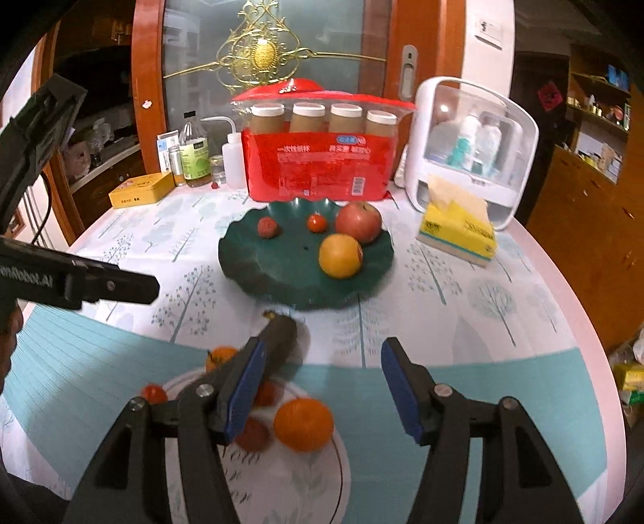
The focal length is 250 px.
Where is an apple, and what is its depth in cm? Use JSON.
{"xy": [358, 221], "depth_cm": 32.6}
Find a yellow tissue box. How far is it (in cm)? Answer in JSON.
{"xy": [450, 230], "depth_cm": 34.8}
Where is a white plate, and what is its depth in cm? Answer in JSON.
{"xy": [278, 484], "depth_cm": 14.2}
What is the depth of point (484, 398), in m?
0.195
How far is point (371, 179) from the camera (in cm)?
44.4
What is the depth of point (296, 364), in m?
0.227
